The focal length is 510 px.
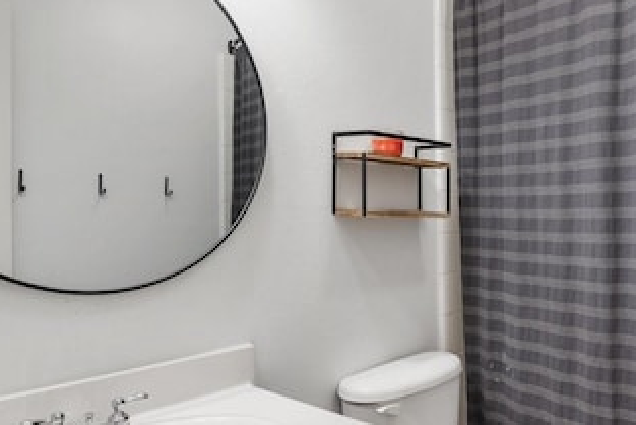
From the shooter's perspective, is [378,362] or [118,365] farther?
[378,362]

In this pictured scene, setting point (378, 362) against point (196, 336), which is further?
point (378, 362)

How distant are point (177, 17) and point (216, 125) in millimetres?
249

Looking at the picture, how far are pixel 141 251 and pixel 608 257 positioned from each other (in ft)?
4.01

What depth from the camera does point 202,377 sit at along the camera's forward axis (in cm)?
121

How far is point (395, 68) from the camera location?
1.68 meters

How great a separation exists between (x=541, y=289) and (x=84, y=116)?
1.32m

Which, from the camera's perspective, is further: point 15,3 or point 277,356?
point 277,356

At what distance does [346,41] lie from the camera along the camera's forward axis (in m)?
1.54

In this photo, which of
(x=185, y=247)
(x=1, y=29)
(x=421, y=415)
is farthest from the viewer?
(x=421, y=415)

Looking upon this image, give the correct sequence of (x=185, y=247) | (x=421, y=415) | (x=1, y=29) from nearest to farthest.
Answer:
(x=1, y=29) < (x=185, y=247) < (x=421, y=415)

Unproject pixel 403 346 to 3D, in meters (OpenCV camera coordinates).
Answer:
(0.30, 0.44, 1.67)

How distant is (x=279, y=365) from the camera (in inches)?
54.0

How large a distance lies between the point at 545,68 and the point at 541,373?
97 cm

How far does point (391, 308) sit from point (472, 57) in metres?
0.93

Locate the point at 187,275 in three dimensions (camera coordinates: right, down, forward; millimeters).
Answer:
(-281, 145, 1235)

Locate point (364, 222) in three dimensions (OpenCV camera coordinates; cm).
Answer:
(16, 3, 157)

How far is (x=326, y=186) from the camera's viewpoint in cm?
148

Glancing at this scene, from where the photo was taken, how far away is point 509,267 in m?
1.65

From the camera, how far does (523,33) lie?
160 cm

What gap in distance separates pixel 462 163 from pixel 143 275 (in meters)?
1.15

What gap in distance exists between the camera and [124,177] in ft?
3.83

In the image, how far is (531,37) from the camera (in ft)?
5.16
